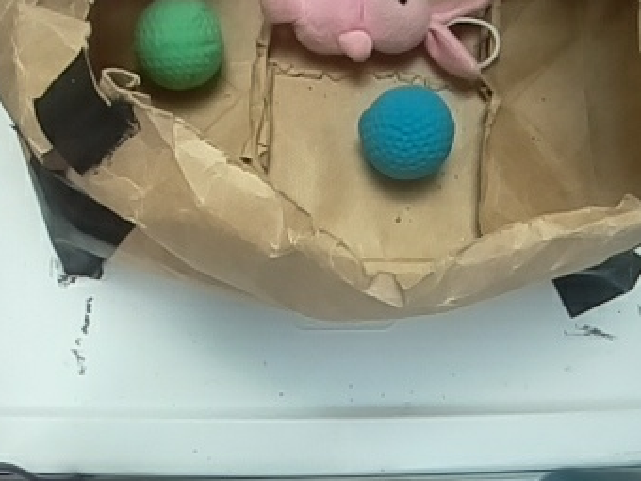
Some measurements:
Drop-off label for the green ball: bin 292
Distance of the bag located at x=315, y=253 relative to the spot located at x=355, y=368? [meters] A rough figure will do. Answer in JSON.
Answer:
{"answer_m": 0.13}
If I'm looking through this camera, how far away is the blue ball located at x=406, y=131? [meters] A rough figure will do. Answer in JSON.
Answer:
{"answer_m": 0.28}
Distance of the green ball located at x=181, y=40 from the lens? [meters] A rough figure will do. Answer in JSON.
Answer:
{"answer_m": 0.29}
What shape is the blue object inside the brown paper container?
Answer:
Round, like a ball
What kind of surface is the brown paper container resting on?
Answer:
A white, smooth surface
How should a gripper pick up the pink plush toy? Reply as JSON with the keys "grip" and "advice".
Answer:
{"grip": "gentle", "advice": "Close softly around the body and avoid pulling on the ears or the thin loop."}
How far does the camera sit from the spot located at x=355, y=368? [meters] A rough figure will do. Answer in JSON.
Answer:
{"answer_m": 0.29}
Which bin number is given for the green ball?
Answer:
The green ball should go in bin 292.
